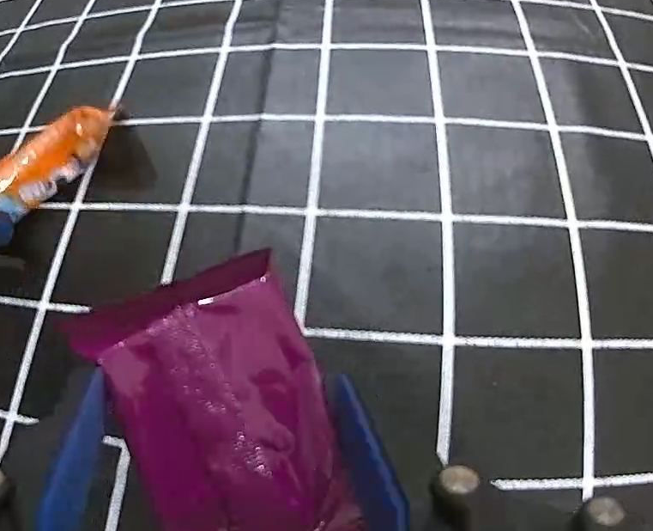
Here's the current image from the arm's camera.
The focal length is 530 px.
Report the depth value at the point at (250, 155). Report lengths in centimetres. I'd say 21.4 centimetres.
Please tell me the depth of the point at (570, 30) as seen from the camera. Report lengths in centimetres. Looks like 23.8 centimetres.
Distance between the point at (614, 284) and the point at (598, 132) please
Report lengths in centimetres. Estimated: 7.2 centimetres.
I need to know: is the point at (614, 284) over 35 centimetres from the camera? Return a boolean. False
